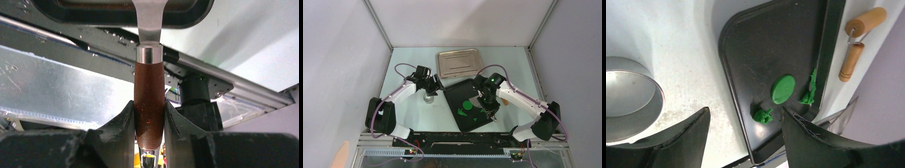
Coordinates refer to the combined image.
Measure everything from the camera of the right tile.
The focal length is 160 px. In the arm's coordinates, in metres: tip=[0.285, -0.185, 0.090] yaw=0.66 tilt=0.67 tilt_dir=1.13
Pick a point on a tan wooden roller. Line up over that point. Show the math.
Tan wooden roller: pixel (865, 23)
Where the gripper would land: (707, 73)
Gap right in the picture ≈ 0.337 m
Gap up in the picture ≈ 0.030 m
Picture right, in the arm's axes = (cos(yaw), sin(yaw)) = (cos(0.66), sin(0.66)) = (0.790, 0.613)
Picture up, in the arm's axes = (-sin(yaw), cos(yaw)) = (-0.613, 0.790)
Move = gap right × picture right + gap up × picture up = 0.337 × (0.790, 0.613) + 0.030 × (-0.613, 0.790) = (0.248, 0.230) m
Goal = tip + move = (0.285, -0.185) + (0.248, 0.230) = (0.533, 0.045) m
Length of the move = √(0.248² + 0.230²) = 0.338 m
Lined up to begin with (within 0.02 m)? 0.338 ≥ 0.02, so no
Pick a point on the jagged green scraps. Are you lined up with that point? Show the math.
Jagged green scraps: pixel (762, 115)
Where the gripper would land: (707, 73)
Gap right in the picture ≈ 0.085 m
Gap up in the picture ≈ -0.107 m
Picture right, in the arm's axes = (cos(yaw), sin(yaw)) = (cos(0.66), sin(0.66)) = (0.790, 0.613)
Picture up, in the arm's axes = (-sin(yaw), cos(yaw)) = (-0.613, 0.790)
Move = gap right × picture right + gap up × picture up = 0.085 × (0.790, 0.613) + (-0.107) × (-0.613, 0.790) = (0.133, -0.032) m
Goal = tip + move = (0.285, -0.185) + (0.133, -0.032) = (0.418, -0.217) m
Length of the move = √(0.133² + (-0.032)²) = 0.137 m
Lined up (within 0.02 m)? 0.137 ≥ 0.02, so no
